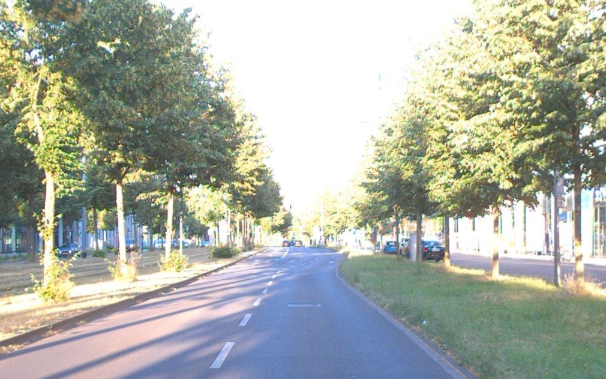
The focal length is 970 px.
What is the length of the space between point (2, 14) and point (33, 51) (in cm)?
132

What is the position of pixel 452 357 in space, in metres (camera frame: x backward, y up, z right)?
(-13.16, -2.20, 2.04)

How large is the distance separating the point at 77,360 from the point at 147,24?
10.8m

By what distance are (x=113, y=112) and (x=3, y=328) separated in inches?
254

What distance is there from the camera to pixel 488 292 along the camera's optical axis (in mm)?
26003

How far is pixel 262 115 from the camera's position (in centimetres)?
7285

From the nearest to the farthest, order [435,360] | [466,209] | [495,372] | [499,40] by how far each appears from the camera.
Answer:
[495,372] < [435,360] < [499,40] < [466,209]

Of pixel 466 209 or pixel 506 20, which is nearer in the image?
pixel 506 20

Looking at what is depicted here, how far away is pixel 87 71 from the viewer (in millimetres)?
21457

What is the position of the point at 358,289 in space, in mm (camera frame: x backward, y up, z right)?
(-33134, -3262, 1916)

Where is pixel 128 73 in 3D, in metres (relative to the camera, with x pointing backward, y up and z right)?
(-21.71, 2.44, -3.86)

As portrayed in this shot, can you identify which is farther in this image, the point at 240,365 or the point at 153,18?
the point at 153,18

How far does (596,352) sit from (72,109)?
47.9ft

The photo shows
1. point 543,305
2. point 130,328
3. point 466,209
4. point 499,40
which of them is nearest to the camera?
point 130,328

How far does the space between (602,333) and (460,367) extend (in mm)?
3845

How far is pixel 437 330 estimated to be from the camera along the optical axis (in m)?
15.9

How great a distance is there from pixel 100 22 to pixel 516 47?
9.30 metres

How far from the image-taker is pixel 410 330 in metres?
17.4

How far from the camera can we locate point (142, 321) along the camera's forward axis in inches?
769

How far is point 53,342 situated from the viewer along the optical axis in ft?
50.4

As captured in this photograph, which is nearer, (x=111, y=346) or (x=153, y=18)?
(x=111, y=346)

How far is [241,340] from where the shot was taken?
614 inches

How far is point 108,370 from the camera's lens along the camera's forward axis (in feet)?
39.7
